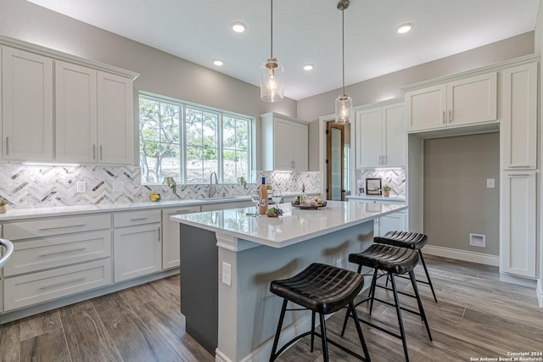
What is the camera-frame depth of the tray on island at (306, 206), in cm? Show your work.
Edge pixels: (291, 205), (326, 205)
Physical size across the line of sight ≈ 34.6 cm
Apparent size = 326 − 291 = 35 px
Focal length ≈ 250 px
Depth = focal length × physical size ÷ apparent size = 250 × 34.6 ÷ 35 = 247.1 cm
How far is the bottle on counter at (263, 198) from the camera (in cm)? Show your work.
Edge pixels: (263, 176), (263, 215)
Physical size across the line of sight ≈ 32.2 cm
Apparent size = 215 − 176 = 39 px
Depth = focal length × physical size ÷ apparent size = 250 × 32.2 ÷ 39 = 206.4 cm
